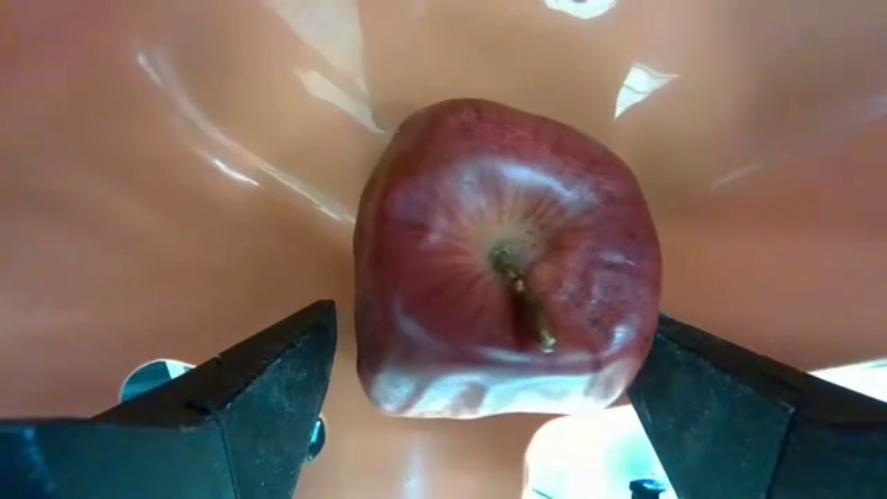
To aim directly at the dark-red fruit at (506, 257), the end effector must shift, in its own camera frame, up.
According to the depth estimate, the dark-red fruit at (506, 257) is 0.078 metres from the camera.
